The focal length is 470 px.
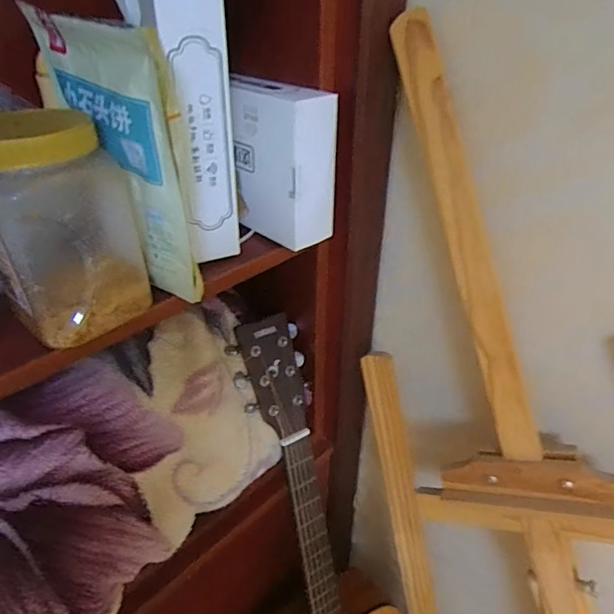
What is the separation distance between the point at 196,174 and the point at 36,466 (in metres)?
0.357

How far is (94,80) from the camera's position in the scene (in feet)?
1.155

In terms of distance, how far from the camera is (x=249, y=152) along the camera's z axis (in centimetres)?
49.0

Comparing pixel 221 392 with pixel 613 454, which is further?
pixel 221 392

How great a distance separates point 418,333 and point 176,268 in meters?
0.336

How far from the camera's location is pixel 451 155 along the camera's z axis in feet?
1.421

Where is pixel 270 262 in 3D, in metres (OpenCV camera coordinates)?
(-0.039, -0.049, 0.504)

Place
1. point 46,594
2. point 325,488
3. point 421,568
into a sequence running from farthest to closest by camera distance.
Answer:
1. point 325,488
2. point 421,568
3. point 46,594

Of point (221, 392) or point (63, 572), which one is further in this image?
point (221, 392)

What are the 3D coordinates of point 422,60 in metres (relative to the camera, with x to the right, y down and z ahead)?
(0.107, -0.227, 0.421)

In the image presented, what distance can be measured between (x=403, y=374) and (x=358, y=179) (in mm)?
278

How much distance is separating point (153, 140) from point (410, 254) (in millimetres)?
342

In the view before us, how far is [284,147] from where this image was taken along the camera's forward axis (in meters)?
0.446

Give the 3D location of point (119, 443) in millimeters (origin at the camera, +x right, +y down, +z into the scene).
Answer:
(-216, 157, 550)

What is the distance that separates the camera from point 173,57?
37.3cm

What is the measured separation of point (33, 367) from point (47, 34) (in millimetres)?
270

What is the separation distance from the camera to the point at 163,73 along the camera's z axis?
314mm

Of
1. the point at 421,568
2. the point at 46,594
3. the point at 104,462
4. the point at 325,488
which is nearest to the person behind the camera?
the point at 46,594

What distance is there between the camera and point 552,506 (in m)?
0.478

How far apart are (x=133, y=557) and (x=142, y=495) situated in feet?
0.214

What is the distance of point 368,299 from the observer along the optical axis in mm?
626

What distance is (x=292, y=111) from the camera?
1.364ft
